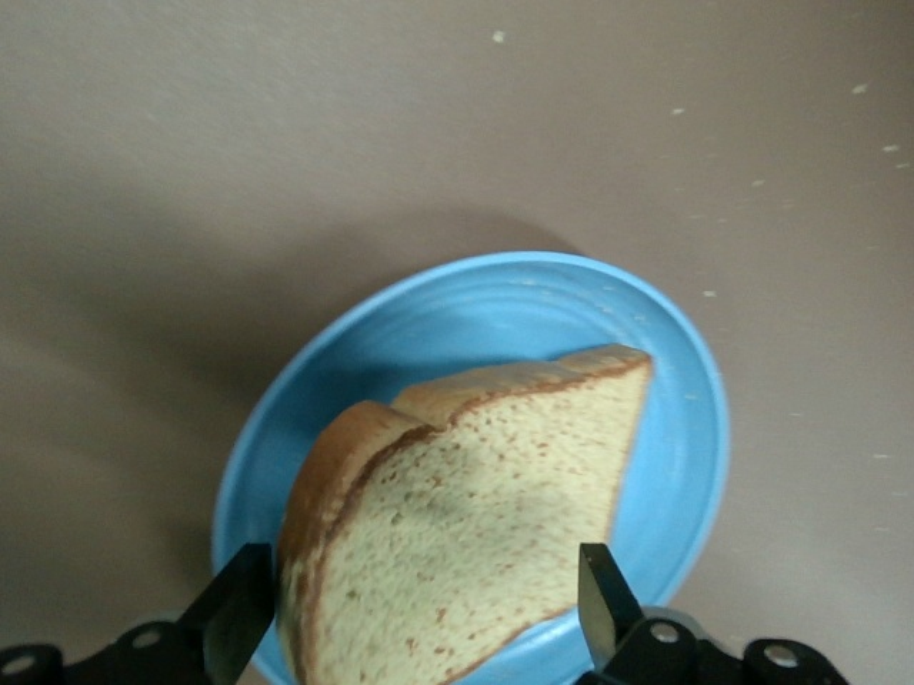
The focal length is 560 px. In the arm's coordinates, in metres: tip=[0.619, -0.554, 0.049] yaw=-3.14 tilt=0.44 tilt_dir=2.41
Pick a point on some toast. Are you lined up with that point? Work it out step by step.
Toast: at (471, 527)
Going straight down, the gripper lands at: (427, 557)
Offset right in the image ≈ 0.014 m
Offset up in the image ≈ 0.007 m
Image right, in the arm's axes = (cos(yaw), sin(yaw)) = (cos(-3.14), sin(-3.14)) = (-1.000, -0.002)
Image up, in the arm's axes = (-sin(yaw), cos(yaw)) = (0.002, -1.000)
Move = offset right × image right + offset up × image up = 0.014 × (-1.000, -0.002) + 0.007 × (0.002, -1.000) = (-0.014, -0.007) m
Goal = tip + move = (0.619, -0.554) + (-0.014, -0.007) = (0.605, -0.561) m
Length of the move = √((-0.014)² + (-0.007)²) = 0.016 m
Lined up (within 0.02 m)? 0.016 < 0.02, so yes
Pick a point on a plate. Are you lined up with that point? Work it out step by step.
Plate: at (670, 428)
Going straight down, the gripper lands at: (427, 557)
Offset right in the image ≈ 0.115 m
Offset up in the image ≈ 0.001 m
Image right, in the arm's axes = (cos(yaw), sin(yaw)) = (cos(-3.14), sin(-3.14)) = (-1.000, -0.002)
Image up, in the arm's axes = (-sin(yaw), cos(yaw)) = (0.002, -1.000)
Move = offset right × image right + offset up × image up = 0.115 × (-1.000, -0.002) + 0.001 × (0.002, -1.000) = (-0.115, -0.001) m
Goal = tip + move = (0.619, -0.554) + (-0.115, -0.001) = (0.504, -0.555) m
Length of the move = √((-0.115)² + (-0.001)²) = 0.115 m
Lined up (within 0.02 m)? 0.115 ≥ 0.02, so no
